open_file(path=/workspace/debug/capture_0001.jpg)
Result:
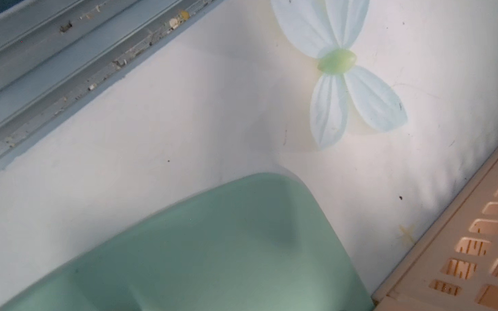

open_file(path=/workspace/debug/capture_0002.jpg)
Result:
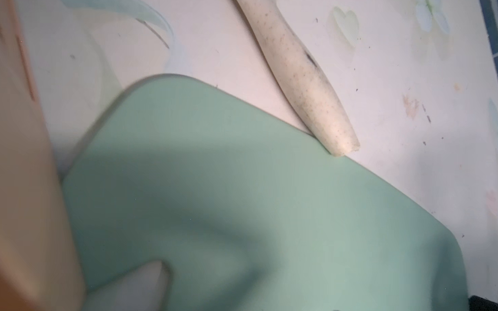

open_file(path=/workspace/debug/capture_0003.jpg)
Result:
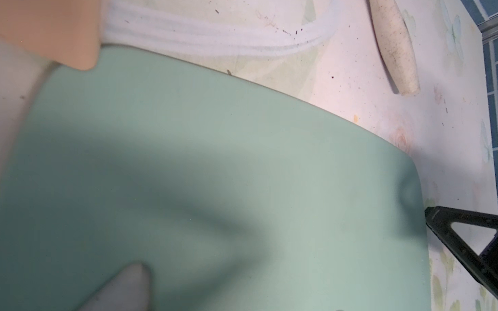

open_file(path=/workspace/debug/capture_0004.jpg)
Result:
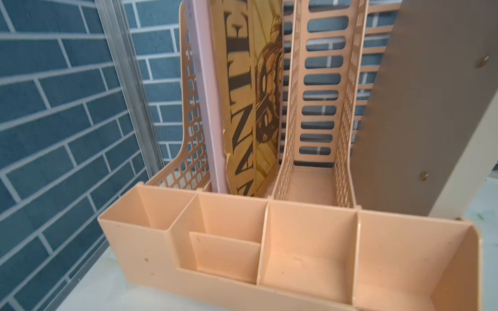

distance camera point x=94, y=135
Estimated at 0.386 metres.

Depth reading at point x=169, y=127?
Point x=169, y=127 sits about 0.514 metres away.

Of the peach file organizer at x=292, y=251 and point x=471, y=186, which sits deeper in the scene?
the peach file organizer at x=292, y=251

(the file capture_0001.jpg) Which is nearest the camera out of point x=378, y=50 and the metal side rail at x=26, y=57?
The metal side rail at x=26, y=57 is the nearer one.

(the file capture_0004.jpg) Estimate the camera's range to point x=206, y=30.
0.199 metres or so.

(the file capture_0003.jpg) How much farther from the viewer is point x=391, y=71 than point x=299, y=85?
It's 0.081 metres deeper.

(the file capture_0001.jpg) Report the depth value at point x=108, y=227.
0.092 metres or so.

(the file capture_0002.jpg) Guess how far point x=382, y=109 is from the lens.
Point x=382, y=109 sits about 0.210 metres away.

